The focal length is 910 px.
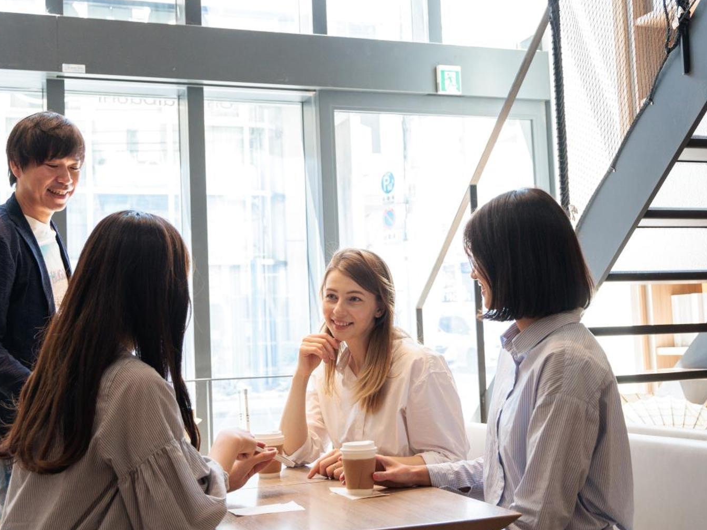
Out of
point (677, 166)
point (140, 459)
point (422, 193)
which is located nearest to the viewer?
point (140, 459)

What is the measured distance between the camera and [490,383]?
4244 mm

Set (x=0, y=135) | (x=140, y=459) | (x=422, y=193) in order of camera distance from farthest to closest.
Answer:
(x=422, y=193) → (x=0, y=135) → (x=140, y=459)

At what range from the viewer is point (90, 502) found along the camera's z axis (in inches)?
59.3

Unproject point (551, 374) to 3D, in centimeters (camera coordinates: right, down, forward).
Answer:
(36, 20, 168)

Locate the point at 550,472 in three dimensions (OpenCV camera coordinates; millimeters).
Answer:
(348, 367, 1617)

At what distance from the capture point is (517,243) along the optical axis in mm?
1808

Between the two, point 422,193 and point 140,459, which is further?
point 422,193

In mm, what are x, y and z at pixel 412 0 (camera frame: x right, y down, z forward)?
(390, -1743, 5997)

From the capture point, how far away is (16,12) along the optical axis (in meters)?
4.69

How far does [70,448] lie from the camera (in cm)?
148

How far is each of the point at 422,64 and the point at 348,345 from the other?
332 cm

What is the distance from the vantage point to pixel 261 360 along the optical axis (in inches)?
207

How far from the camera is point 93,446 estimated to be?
4.92 feet

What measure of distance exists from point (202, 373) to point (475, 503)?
3507 mm

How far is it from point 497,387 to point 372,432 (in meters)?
0.55

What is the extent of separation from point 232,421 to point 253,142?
163cm

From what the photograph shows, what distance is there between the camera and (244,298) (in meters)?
5.27

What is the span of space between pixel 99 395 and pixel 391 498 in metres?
0.66

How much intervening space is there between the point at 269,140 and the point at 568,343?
12.9ft

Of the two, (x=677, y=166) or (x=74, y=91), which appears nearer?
(x=677, y=166)

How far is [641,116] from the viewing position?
3175mm

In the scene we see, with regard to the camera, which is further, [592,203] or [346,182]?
[346,182]
